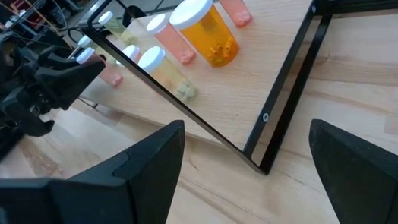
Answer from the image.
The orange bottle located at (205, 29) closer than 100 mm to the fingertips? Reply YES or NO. NO
